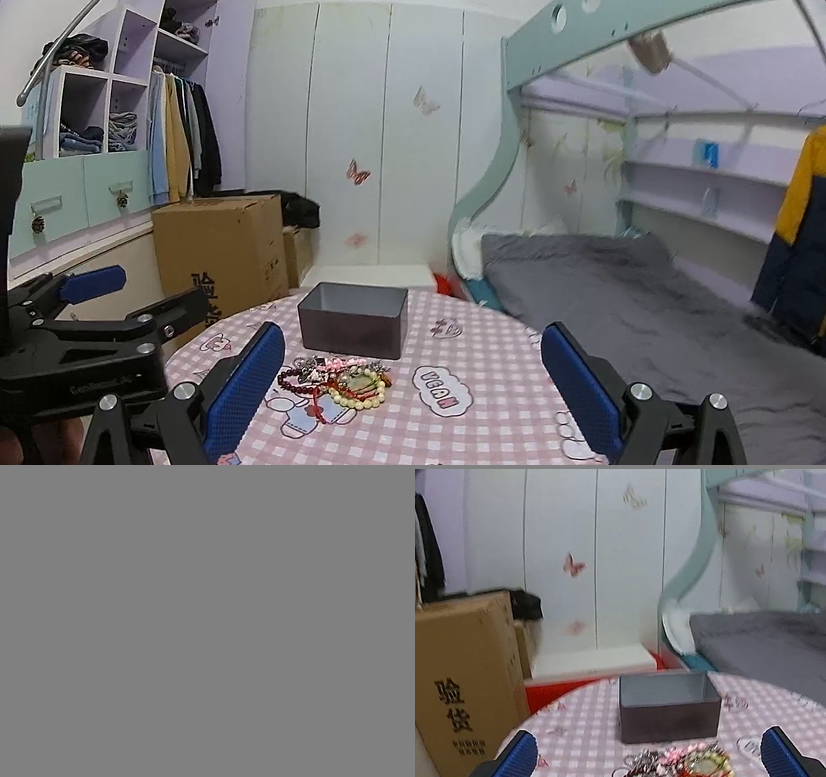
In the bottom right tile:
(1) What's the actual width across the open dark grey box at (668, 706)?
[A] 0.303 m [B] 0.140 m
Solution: B
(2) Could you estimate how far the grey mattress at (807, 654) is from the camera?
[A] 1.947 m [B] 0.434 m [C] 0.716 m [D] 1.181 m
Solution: D
